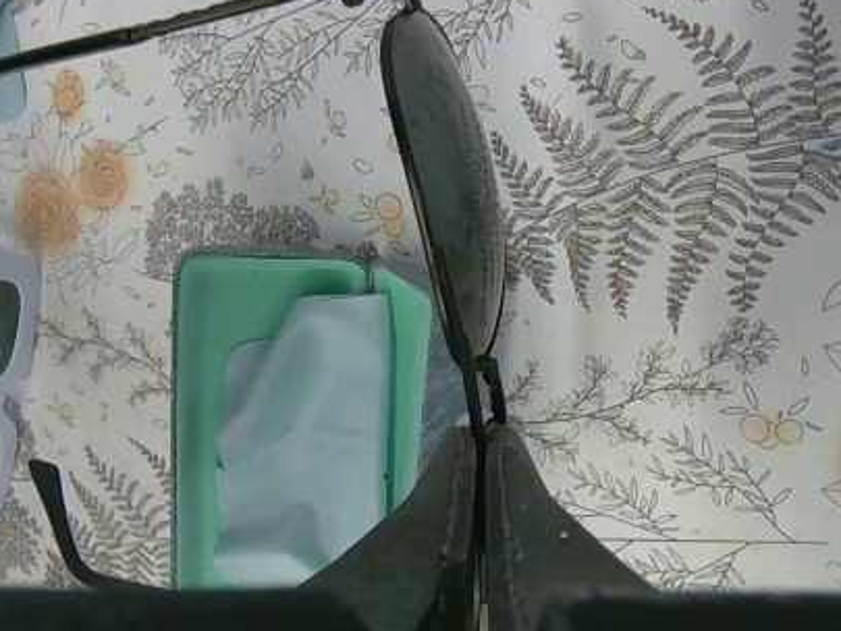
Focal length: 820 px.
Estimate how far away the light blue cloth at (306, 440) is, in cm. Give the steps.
Physical size ≈ 6.0 cm
Endpoints: (218, 437), (387, 443)
Apparent size = √((387 − 218)² + (443 − 437)²) = 169 px
Distance from the camera = focal length × physical size / apparent size = 820 × 6.0 / 169 = 29.1 cm
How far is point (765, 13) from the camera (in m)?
0.239
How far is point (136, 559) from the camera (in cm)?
38.5
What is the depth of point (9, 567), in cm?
42.4
